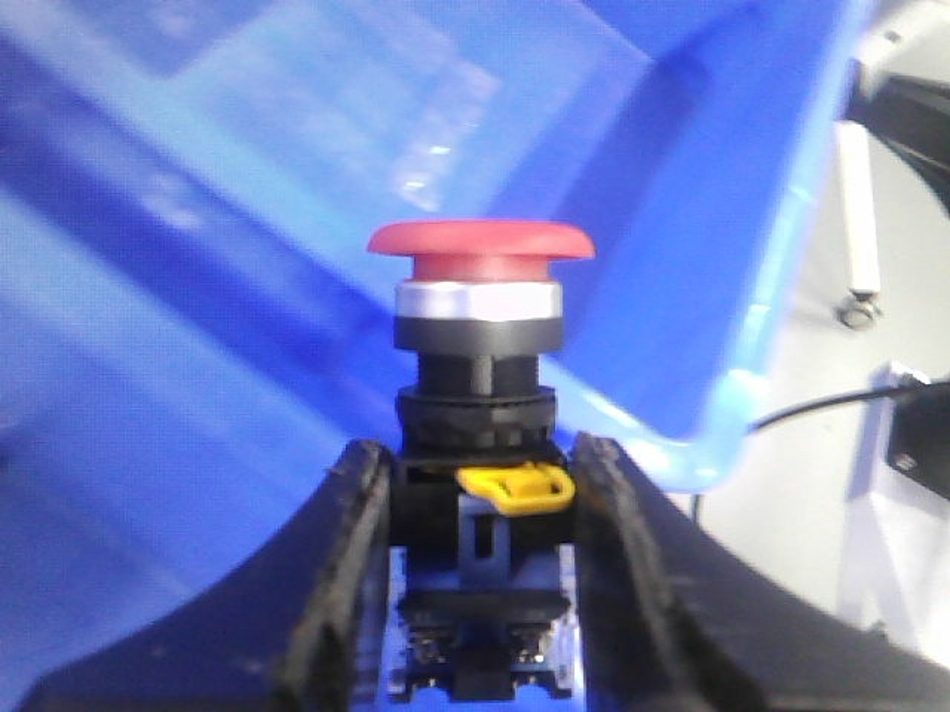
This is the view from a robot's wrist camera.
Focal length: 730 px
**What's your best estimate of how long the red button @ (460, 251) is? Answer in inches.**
1.4 inches.

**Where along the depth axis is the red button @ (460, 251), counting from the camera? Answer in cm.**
11.2 centimetres.

